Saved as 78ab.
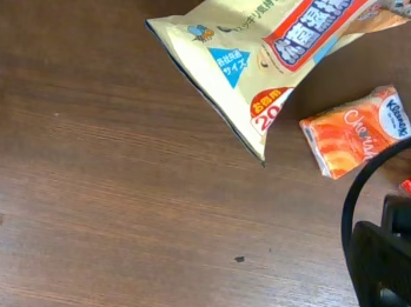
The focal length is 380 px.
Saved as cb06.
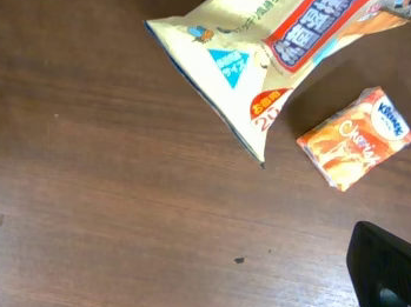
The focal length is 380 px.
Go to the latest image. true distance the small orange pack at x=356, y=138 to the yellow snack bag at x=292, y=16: 10.7 cm.
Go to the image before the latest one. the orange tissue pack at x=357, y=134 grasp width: 4.5 cm.
